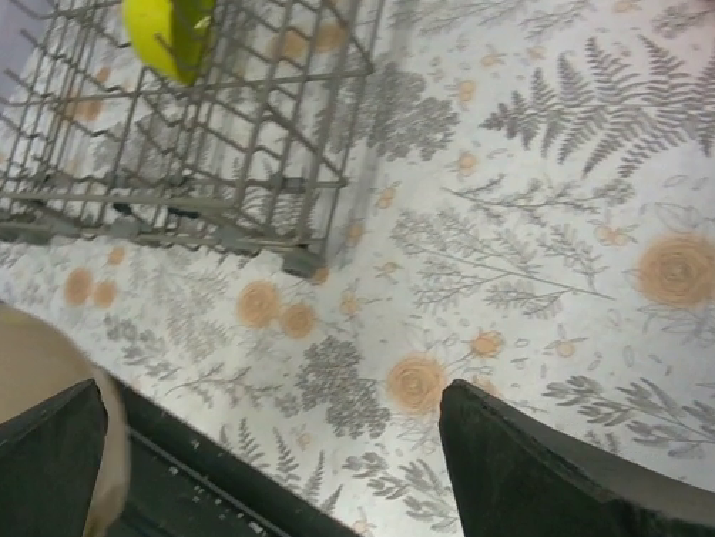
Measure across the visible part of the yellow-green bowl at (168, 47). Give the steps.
Real size ≈ 6.7 cm
Edge pixels: (126, 25), (208, 25)
Size in pixels = 208 - 126 = 82 px
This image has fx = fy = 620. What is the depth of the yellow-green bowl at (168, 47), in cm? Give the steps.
Distance from the camera = focal length * real size / size in pixels = 620 * 6.7 / 82 = 50.7 cm
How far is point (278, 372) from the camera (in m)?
0.478
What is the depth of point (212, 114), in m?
0.574
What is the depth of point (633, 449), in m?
0.351
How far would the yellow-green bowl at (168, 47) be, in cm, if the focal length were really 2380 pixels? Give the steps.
Distance from the camera = focal length * real size / size in pixels = 2380 * 6.7 / 82 = 194.5 cm
